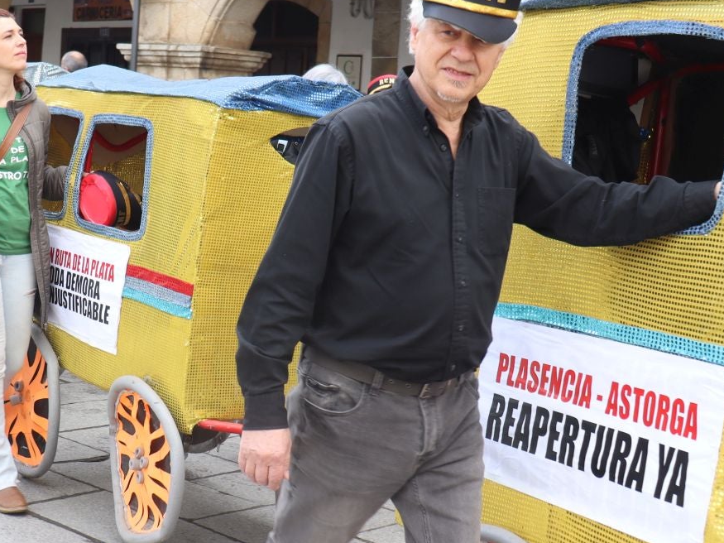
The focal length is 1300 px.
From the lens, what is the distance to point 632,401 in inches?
115

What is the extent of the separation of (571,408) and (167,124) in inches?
84.8

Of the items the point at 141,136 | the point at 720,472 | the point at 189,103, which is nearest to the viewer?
the point at 720,472

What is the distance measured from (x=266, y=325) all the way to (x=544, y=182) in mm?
702

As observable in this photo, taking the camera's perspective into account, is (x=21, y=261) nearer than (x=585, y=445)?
No

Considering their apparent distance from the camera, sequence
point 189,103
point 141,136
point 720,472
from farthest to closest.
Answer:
point 141,136, point 189,103, point 720,472

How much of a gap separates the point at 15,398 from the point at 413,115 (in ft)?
10.4

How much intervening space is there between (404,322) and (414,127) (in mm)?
413

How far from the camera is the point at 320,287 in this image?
283 cm

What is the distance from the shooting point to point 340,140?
272 cm

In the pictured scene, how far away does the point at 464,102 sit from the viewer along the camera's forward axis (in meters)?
2.80

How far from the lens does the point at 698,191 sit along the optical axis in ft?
9.11

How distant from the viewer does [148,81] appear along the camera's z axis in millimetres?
4873

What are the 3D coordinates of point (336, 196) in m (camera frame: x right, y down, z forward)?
(-0.05, -0.16, 2.73)

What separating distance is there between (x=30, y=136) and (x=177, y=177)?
29.4 inches

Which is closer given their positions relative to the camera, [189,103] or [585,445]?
[585,445]

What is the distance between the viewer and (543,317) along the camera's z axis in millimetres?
3152

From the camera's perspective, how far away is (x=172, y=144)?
4624mm

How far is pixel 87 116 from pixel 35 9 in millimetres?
14468

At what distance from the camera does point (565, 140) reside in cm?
315

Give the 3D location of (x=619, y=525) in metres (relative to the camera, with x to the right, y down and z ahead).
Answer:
(0.56, 0.56, 2.93)

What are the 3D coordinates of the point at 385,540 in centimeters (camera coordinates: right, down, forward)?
(9, 106, 517)

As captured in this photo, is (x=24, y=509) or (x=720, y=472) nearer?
(x=720, y=472)
